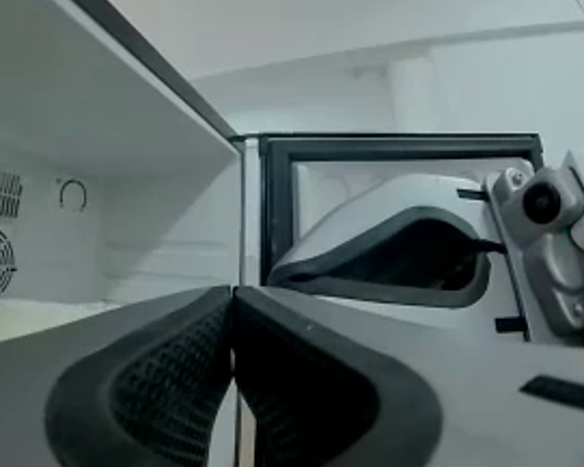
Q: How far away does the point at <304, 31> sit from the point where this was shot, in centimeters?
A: 198 centimeters
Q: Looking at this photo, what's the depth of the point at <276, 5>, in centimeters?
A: 202 centimeters
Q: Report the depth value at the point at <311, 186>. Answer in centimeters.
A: 44 centimeters
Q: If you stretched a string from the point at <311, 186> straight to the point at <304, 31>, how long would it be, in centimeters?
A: 203 centimeters
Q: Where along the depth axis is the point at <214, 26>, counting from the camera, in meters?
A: 2.13 meters
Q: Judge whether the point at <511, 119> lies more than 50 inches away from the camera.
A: yes
